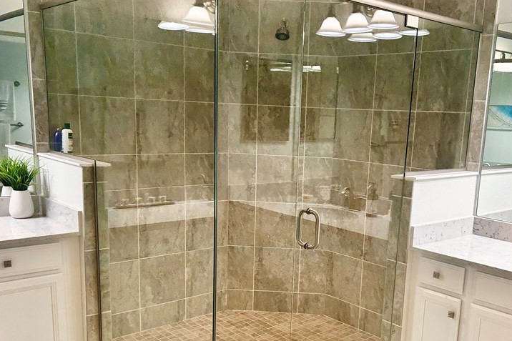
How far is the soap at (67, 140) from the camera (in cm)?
299.5
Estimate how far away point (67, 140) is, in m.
2.972
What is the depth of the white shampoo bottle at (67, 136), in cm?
299.5
